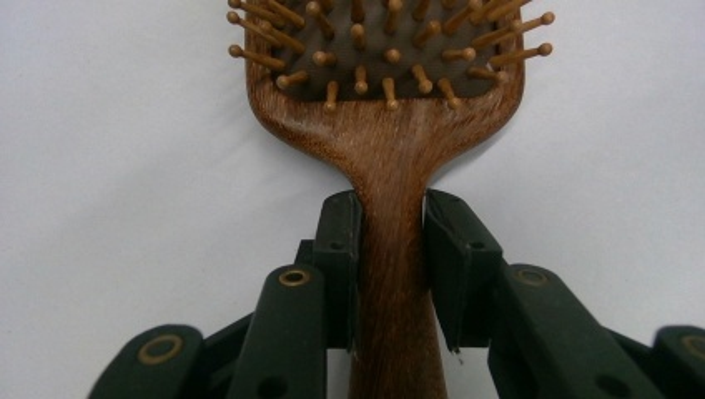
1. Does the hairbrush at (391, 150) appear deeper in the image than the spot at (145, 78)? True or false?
False
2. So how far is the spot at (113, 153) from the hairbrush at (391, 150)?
9.3 cm
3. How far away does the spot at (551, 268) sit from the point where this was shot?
11.0 cm
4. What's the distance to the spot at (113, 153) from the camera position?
11.8 cm
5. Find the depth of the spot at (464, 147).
9.3 cm
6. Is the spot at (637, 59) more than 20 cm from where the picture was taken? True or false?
False
